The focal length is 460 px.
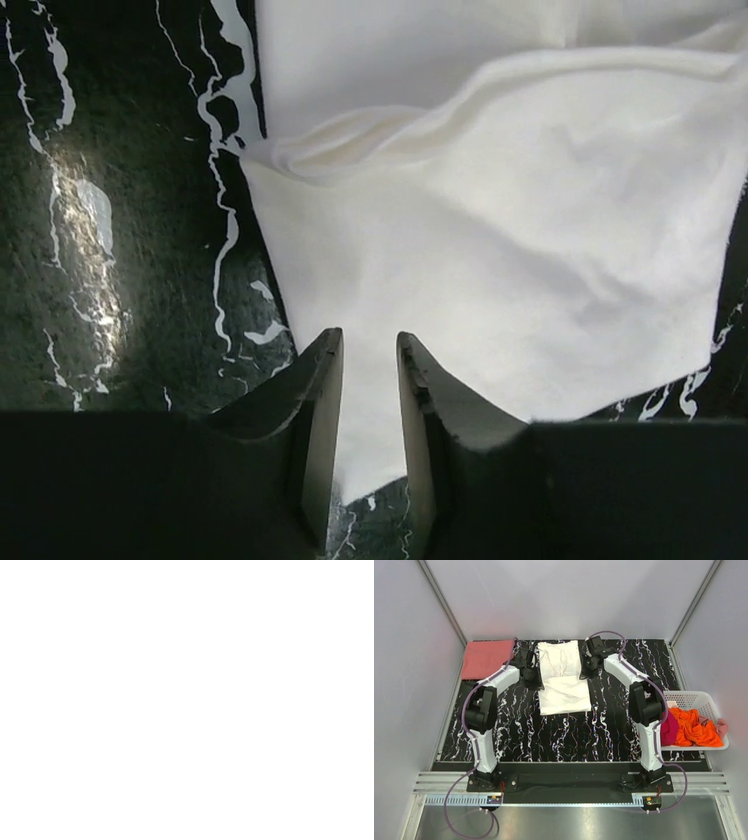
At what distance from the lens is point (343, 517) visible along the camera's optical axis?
25.9 cm

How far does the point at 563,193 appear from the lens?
19.3 cm

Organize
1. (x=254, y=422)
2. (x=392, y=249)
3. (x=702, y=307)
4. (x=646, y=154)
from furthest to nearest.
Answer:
(x=702, y=307) > (x=646, y=154) > (x=392, y=249) > (x=254, y=422)

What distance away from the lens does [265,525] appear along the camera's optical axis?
60mm

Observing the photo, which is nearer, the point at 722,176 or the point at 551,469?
the point at 551,469

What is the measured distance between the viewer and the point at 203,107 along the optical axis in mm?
152

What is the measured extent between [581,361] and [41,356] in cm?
23.9

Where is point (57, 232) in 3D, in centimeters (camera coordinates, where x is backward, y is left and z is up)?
(-15.2, 10.7, 1.7)

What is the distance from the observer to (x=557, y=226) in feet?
0.662

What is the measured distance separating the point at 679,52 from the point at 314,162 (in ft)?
0.483

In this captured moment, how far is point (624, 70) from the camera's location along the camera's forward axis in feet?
0.566

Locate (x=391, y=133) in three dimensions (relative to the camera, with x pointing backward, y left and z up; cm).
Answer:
(-15.6, -0.5, 5.2)

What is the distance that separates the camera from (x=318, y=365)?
0.353 ft

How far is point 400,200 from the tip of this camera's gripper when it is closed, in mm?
58

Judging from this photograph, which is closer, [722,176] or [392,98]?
[392,98]

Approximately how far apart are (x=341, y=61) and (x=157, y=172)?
7.4cm

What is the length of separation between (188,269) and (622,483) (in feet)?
0.550

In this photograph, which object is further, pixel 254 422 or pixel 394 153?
pixel 394 153

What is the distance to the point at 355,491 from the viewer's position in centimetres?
21.4

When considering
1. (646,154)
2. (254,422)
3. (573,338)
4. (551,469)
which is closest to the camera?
(551,469)

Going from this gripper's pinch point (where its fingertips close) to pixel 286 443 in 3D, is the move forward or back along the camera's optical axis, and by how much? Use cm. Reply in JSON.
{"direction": "back", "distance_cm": 8.6}

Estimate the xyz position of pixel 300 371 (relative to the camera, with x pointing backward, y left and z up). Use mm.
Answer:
(-103, 17, -20)

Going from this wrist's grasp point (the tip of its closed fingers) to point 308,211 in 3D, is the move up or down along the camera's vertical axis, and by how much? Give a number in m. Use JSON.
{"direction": "up", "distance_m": 0.046}

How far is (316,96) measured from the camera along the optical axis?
0.516 ft

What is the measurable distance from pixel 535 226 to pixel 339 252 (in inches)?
3.46

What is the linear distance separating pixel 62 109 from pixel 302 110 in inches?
2.90

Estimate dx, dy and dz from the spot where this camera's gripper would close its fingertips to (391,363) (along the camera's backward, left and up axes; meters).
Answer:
(-0.048, -0.008, -0.015)
